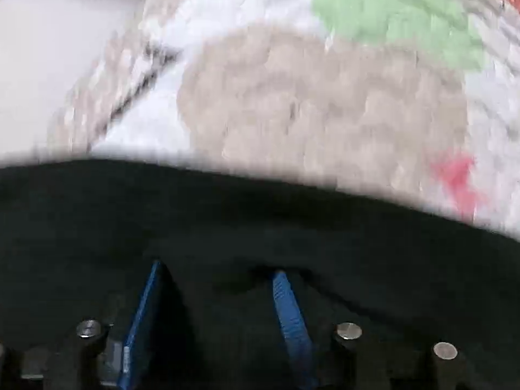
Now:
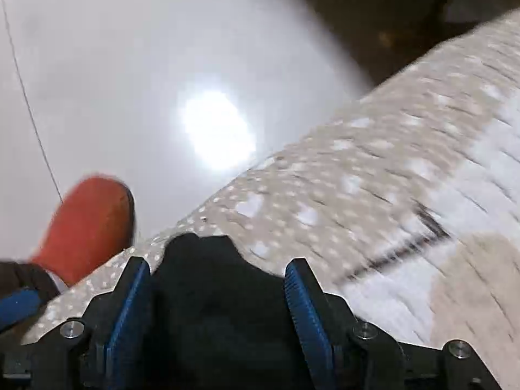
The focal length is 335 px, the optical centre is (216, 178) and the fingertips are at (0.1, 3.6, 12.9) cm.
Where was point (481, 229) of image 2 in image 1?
[222, 31]
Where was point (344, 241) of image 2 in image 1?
[90, 112]
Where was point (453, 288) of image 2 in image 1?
[205, 92]
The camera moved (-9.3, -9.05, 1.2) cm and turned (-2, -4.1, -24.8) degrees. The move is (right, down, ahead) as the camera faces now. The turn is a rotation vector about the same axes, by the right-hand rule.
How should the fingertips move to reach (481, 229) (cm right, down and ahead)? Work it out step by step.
In image 1: (222, 31)
Lens distortion: too large to triangulate
Depth by eye: about 13.0 cm
Right of the camera: about 13.6 cm
Down from the camera: about 2.6 cm
Offset = (right, down, depth) - fingertips = (13.6, 2.6, 13.0) - (0.1, 3.6, 12.9) = (13.5, -1.0, 0.1) cm
Between the fingers? no
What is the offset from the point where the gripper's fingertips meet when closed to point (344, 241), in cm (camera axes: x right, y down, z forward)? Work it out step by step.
In image 1: (90, 112)
Lens distortion: too large to triangulate
Depth by eye: about 15.0 cm
Right of the camera: about 6.1 cm
Down from the camera: about 3.0 cm
Offset = (right, down, depth) - fingertips = (6.1, 3.0, 15.0) - (0.1, 3.6, 12.9) = (6.0, -0.6, 2.1) cm
Between the fingers? no
